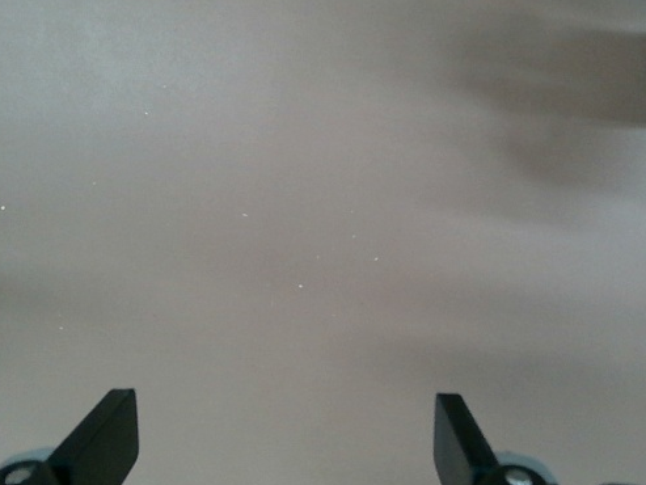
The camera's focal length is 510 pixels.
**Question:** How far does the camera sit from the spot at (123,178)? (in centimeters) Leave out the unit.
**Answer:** 54.3

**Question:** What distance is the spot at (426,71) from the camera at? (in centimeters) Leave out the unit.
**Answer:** 52.1

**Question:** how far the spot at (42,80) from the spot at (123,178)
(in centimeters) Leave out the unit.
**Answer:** 13.2

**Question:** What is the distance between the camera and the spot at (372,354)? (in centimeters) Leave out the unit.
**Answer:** 57.6

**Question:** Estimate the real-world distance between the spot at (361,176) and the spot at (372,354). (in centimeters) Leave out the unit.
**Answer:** 20.0

